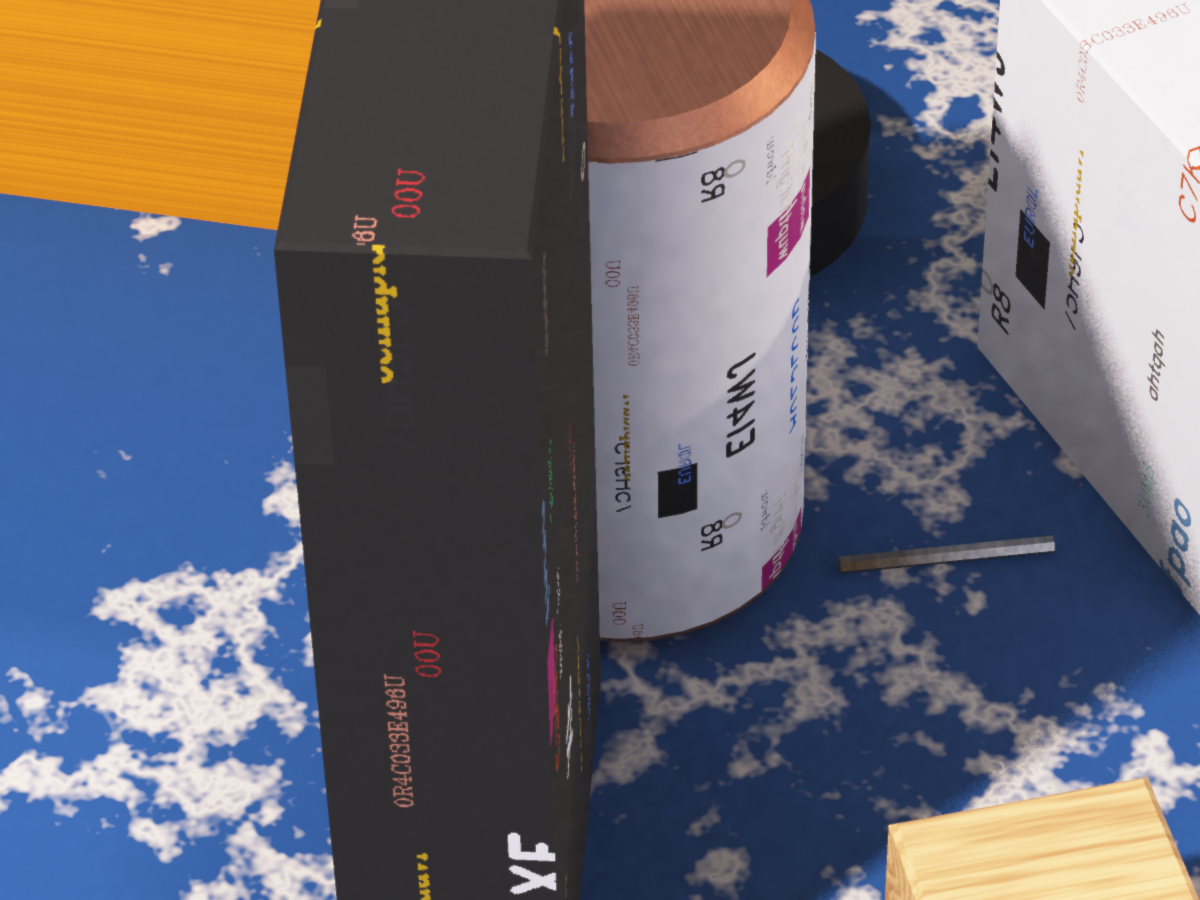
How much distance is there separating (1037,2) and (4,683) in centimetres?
21.9

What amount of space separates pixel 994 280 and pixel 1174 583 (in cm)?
6.9

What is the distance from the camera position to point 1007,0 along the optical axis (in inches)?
29.04

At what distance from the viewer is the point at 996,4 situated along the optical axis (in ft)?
2.871

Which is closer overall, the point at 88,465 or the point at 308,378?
the point at 308,378

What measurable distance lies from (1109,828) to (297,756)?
0.496ft

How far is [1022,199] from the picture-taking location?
2.492ft

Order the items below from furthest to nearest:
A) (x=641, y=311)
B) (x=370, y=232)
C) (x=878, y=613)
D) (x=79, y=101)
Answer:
(x=79, y=101) → (x=878, y=613) → (x=641, y=311) → (x=370, y=232)

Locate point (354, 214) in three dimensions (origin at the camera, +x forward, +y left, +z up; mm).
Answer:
(558, 33, 32)

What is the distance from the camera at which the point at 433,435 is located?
577mm

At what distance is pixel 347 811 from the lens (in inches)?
25.02

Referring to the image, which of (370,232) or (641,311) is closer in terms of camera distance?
(370,232)

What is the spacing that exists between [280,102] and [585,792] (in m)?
0.168

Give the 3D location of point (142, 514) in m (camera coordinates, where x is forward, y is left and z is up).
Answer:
(0.774, 0.085, -0.012)

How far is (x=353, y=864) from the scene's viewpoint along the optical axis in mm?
645

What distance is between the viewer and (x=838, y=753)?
0.730 metres

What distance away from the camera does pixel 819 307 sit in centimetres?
81.0

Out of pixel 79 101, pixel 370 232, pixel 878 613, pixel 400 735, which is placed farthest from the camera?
pixel 79 101

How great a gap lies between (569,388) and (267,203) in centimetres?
20.5

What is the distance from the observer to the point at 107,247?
0.826 m

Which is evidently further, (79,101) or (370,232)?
(79,101)

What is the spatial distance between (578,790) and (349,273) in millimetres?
159

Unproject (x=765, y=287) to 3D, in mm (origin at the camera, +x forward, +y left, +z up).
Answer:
(697, -28, 27)
